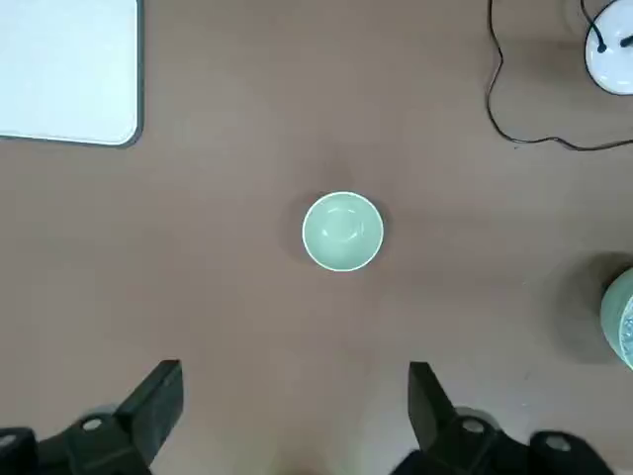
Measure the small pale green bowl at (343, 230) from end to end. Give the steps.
Real span ≈ 12.2 cm
Endpoints: (314, 260), (371, 203)
Span in the image = √((371 - 314)² + (260 - 203)²) = 81 px
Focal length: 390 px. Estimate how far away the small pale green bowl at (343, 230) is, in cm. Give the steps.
Depth = focal length · real span / span in the image = 390 · 12.2 / 81 = 58.7 cm
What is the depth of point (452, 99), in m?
0.587
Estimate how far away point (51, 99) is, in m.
0.581
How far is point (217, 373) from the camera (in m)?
0.673
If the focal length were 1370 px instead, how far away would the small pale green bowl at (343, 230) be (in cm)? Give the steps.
Depth = focal length · real span / span in the image = 1370 · 12.2 / 81 = 206.3 cm
